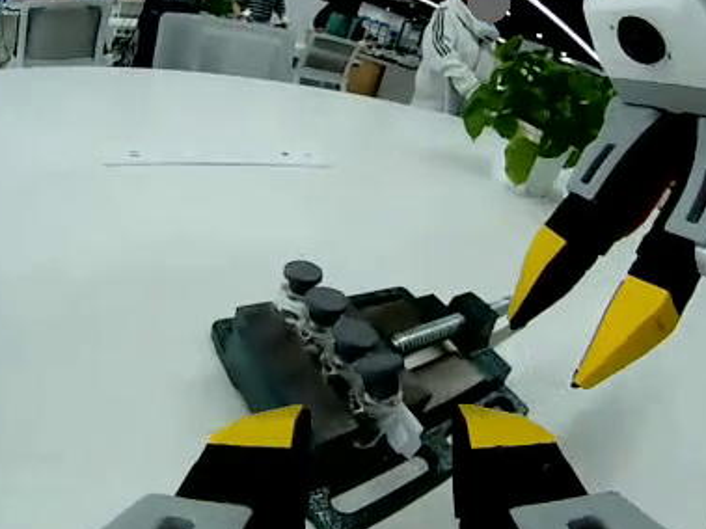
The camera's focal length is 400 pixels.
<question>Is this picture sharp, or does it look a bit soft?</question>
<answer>It looks a bit soft and grainy, with bright light washing out the white table.</answer>
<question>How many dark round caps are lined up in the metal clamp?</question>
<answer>There are four dark round caps in a row.</answer>
<question>How far away does the vials at <354, 354> sit from the point where this was shot? (in inches) Reply in plain English.</question>
<answer>The camera is 6.1 inches from the vials at <354, 354>.</answer>
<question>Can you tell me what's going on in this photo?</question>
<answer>Yellow-tipped robot grippers are positioned around a dark metal vise holding a row of small dark-capped containers on a white table, with a leafy plant and a room with chairs behind.</answer>
<question>Point <77, 47> or point <643, 28>, farther from camera? Reply in plain English.</question>
<answer>The farther one is point <77, 47>.</answer>
